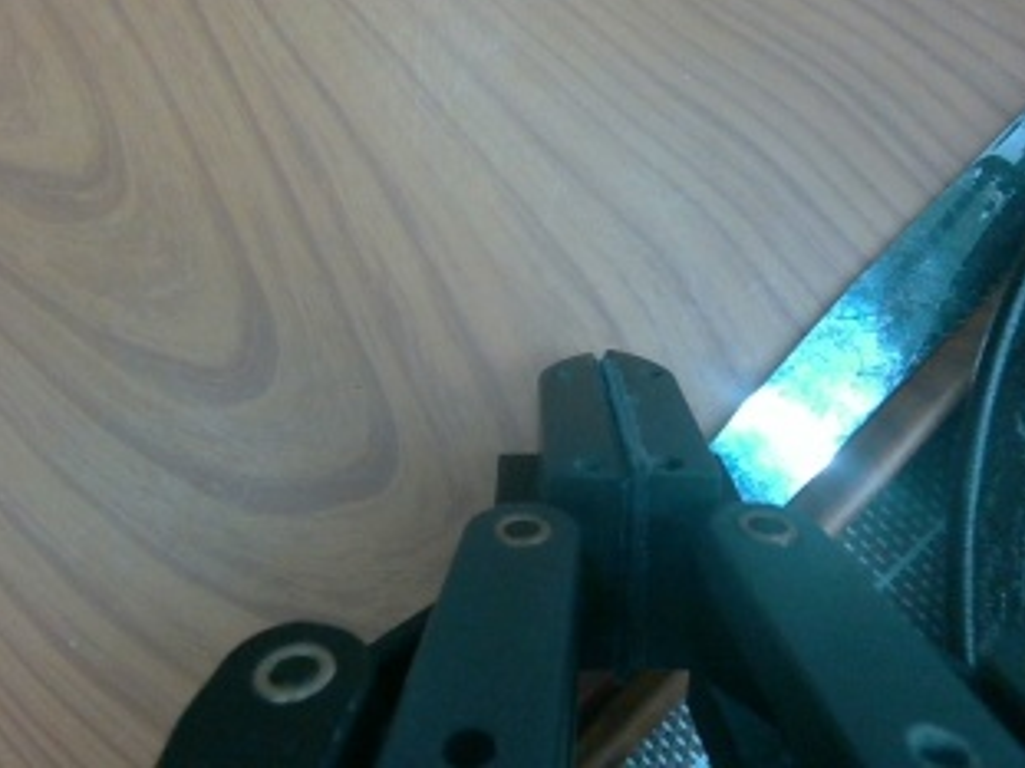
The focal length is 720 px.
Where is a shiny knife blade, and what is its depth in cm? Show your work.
Location: (934, 275)
Opposite edges: (899, 238), (973, 309)
Apparent size = sqrt((973 - 899)**2 + (309 - 238)**2) = 103 px
Real size ~ 1.5 cm
Depth = focal length * real size / apparent size = 720 * 1.5 / 103 = 10.5 cm
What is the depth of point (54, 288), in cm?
12.7
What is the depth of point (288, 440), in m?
0.118
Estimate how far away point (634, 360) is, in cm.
11.1
